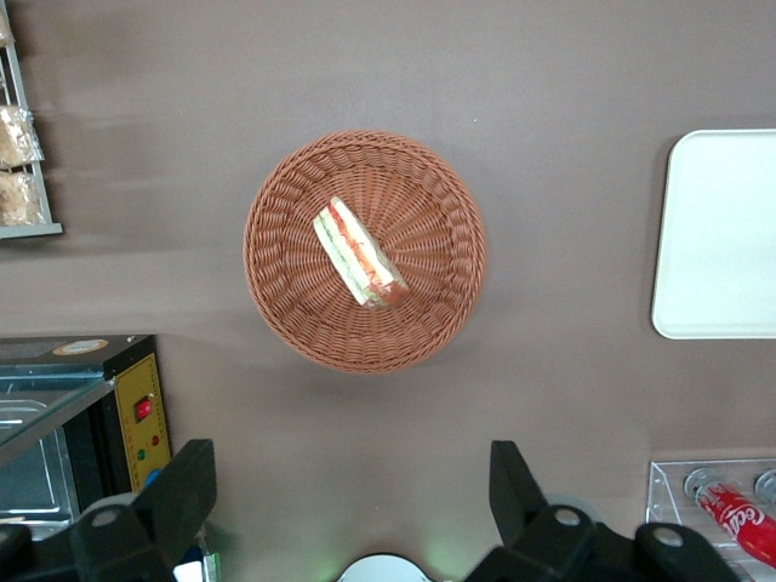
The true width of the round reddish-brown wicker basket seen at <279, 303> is 29.1 cm.
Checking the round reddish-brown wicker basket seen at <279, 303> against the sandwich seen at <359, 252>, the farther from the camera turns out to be the round reddish-brown wicker basket.
